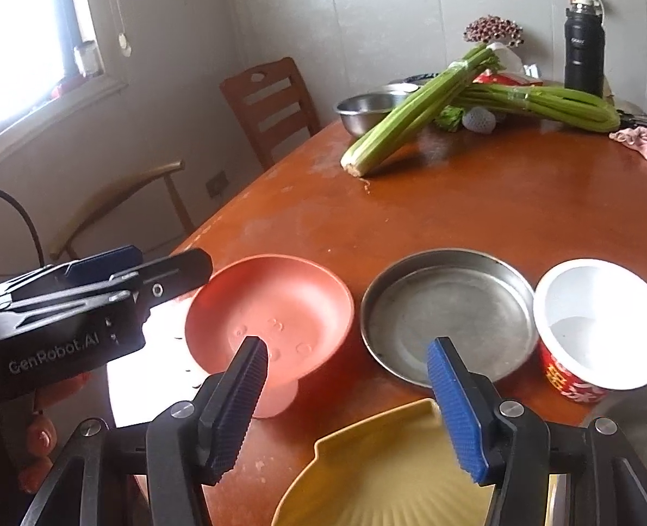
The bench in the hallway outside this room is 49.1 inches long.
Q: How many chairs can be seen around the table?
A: Two chairs can be seen.
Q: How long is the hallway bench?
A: 49.1 inches
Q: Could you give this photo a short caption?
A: A gripper reaches over a wooden table set with colorful dishes, with celery lying in the background.
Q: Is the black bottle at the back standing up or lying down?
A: Standing upright
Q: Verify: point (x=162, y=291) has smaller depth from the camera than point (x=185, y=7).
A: yes
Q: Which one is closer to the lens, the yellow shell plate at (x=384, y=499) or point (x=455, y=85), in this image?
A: the yellow shell plate at (x=384, y=499)
